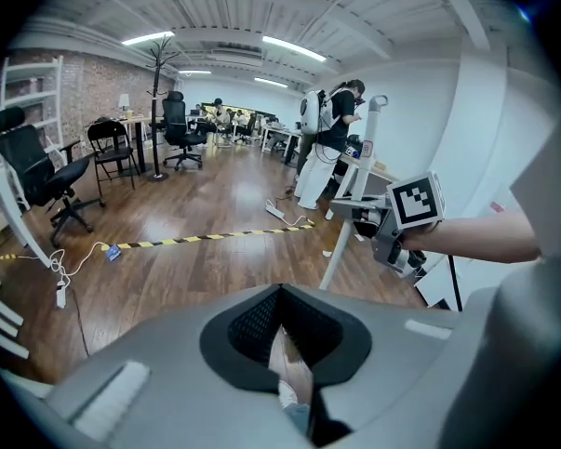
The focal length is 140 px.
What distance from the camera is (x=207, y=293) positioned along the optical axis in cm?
69.6

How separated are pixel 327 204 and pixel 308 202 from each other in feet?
1.647

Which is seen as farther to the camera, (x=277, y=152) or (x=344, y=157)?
(x=277, y=152)

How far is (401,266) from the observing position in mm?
206

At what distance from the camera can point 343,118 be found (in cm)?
108.9

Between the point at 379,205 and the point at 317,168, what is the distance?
4.700ft

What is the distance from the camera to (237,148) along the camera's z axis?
359.2cm

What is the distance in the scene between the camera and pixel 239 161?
2630 mm

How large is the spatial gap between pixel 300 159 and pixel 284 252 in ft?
5.186

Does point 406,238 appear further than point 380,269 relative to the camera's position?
No

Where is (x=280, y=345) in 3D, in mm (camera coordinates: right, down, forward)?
(3, 620, 597)

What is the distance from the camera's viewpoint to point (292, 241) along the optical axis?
1216 millimetres

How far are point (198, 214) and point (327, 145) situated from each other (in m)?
1.428

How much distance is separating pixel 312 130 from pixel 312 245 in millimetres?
1105

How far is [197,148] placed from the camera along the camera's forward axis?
2.830 metres

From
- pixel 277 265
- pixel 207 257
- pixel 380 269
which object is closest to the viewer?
pixel 207 257

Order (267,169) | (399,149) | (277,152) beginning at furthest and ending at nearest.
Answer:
(277,152) > (267,169) > (399,149)

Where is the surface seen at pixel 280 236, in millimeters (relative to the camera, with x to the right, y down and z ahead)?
(0, 106, 1223)

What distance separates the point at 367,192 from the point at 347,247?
1.364m

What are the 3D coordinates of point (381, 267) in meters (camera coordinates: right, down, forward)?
(1.026, 0.443, 1.229)

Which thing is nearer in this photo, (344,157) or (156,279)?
(156,279)

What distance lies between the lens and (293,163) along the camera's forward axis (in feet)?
11.811

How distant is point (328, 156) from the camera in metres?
1.344
